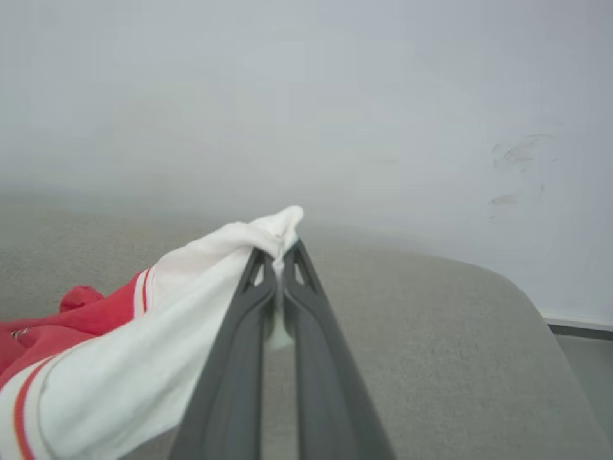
Q: camera to the point at (587, 188) longer than camera to the point at (2, 211)? Write 1 for yes and 0 for no.
A: 1
Q: What depth does the camera see the point at (75, 107) at in centimetres? Digits only.
A: 49.3
Q: For the log: distance between the point at (587, 188) and the point at (42, 276) in centimetres? Digits only.
A: 81.5
Q: I need to know which is nearer the camera, the point at (576, 31) or the point at (42, 276).
A: point at (42, 276)
Q: How far does the point at (588, 149) lie from the point of view of this shot in centimetres? Digits only.
A: 49.4
